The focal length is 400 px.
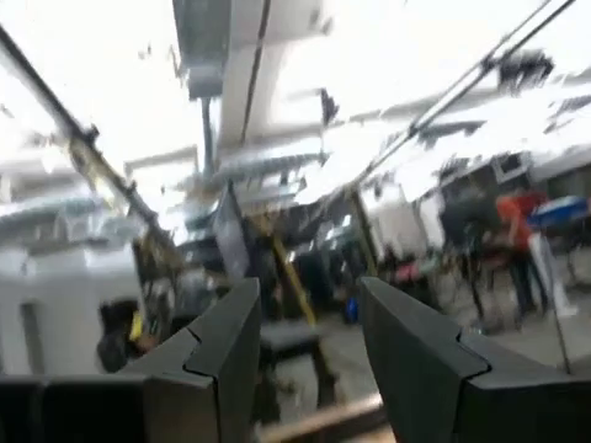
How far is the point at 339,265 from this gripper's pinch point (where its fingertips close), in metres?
5.25

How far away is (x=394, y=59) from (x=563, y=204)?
2.51 metres

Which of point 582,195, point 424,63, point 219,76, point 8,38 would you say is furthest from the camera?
point 582,195

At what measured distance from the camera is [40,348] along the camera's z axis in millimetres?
4450

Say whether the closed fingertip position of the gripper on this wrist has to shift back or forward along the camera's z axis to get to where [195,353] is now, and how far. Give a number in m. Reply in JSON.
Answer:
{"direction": "back", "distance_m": 0.046}

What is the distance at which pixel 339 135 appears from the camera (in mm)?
4645

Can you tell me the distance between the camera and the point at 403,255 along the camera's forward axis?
202.88 inches

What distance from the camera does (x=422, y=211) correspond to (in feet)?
17.11

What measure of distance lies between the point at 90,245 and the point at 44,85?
8.174 feet

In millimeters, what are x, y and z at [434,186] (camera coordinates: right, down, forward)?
(1768, -449, 5190)

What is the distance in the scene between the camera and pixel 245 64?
3268 mm

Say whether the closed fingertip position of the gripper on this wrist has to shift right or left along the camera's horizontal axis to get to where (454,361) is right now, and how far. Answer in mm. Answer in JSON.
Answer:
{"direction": "right", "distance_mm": 20}

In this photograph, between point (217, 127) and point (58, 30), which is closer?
point (58, 30)

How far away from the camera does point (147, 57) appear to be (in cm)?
287.1

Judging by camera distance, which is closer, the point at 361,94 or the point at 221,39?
the point at 221,39

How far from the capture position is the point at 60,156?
3.61m

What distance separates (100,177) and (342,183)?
3004 mm

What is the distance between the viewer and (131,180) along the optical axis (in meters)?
4.23

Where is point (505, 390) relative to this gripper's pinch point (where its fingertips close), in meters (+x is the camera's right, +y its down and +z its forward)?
(0.022, 0.003, -0.056)

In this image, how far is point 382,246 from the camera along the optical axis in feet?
17.11

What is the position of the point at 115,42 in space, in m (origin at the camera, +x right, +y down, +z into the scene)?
(-1.239, -1.230, 2.678)

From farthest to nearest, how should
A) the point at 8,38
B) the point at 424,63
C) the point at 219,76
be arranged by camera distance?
the point at 424,63 → the point at 219,76 → the point at 8,38

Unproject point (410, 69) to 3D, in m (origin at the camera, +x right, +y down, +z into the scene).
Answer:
(1.095, -1.451, 3.854)

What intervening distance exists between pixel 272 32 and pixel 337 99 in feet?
3.98

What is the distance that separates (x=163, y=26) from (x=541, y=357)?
3.71 meters

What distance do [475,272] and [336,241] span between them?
1.72 metres

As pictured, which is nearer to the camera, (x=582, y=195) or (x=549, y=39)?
(x=549, y=39)
